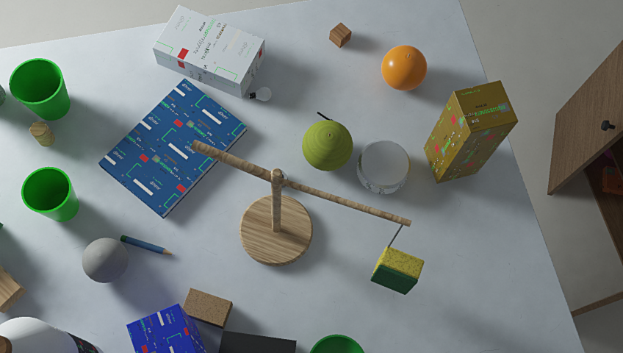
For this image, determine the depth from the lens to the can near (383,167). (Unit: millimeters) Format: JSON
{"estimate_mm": 1048}
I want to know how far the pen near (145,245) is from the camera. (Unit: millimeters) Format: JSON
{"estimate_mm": 1008}
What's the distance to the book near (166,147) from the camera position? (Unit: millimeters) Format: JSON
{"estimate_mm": 1059}
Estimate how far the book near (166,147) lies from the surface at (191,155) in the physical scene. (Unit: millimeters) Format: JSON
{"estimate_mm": 43}
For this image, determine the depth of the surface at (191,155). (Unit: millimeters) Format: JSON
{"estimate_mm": 1056}
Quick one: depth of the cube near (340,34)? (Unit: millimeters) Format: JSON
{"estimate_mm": 1141}
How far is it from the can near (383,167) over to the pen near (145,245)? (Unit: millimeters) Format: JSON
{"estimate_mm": 392}
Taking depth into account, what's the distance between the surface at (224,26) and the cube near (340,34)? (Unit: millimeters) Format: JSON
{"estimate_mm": 201}
